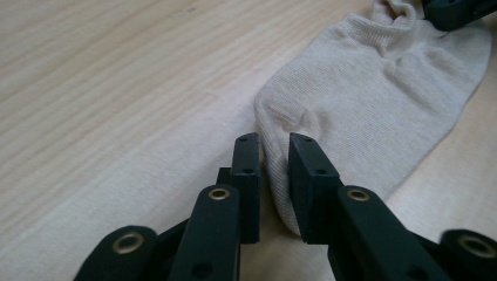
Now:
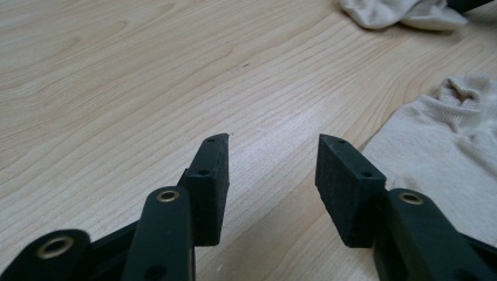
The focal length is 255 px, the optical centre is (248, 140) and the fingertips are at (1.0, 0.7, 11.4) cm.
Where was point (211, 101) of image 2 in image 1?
[147, 58]
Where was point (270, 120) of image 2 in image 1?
[223, 78]
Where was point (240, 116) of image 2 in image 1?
[185, 76]
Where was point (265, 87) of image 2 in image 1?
[217, 36]
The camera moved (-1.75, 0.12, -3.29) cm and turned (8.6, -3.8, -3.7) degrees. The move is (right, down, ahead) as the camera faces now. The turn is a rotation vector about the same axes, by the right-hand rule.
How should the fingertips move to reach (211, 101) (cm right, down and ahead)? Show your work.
Match in image 1: (147, 58)
Lens distortion: small
With the camera's turn undone = (147, 58) rotated by (-8.6, 3.8, 3.7) degrees = (173, 95)
Disparity in x = 173 − 211 = -38 px
Pixels from centre = 173 − 248 = -75 px
Depth = (focal length × move right − pixels from centre × move ahead) ÷ disparity = (255 × (-1.75) − (-75) × (-3.29)) ÷ (-38) = (-446.25 − 246.75) ÷ (-38) = -693 ÷ (-38) = 18.2 cm
Right of the camera = (x − centre x) × depth ÷ focal length = (211 − 248) × 18.2 ÷ 255 = -2.6 cm
Down from the camera = (y − centre y) × depth ÷ focal length = (101 − 140) × 18.2 ÷ 255 = -2.8 cm
Offset = (right, down, depth) − fingertips = (-2.6, -2.8, 18.2) − (1.0, 0.7, 11.4) = (-3.6, -3.5, 6.8) cm
Between the fingers? no
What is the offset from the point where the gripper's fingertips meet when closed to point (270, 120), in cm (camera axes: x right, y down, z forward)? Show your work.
Match in image 1: (223, 78)
Lens distortion: small
With the camera's turn undone = (223, 78) rotated by (-8.6, 3.8, 3.7) degrees = (243, 117)
Disparity in x = 243 − 270 = -27 px
Pixels from centre = 243 − 248 = -5 px
Depth = (focal length × move right − pixels from centre × move ahead) ÷ disparity = (255 × (-1.75) − (-5) × (-3.29)) ÷ (-27) = (-446.25 − 16.45) ÷ (-27) = -462.7 ÷ (-27) = 17.1 cm
Right of the camera = (x − centre x) × depth ÷ focal length = (270 − 248) × 17.1 ÷ 255 = 1.5 cm
Down from the camera = (y − centre y) × depth ÷ focal length = (120 − 140) × 17.1 ÷ 255 = -1.3 cm
Offset = (right, down, depth) − fingertips = (1.5, -1.3, 17.1) − (1.0, 0.7, 11.4) = (0.5, -2.0, 5.7) cm
Between the fingers? no
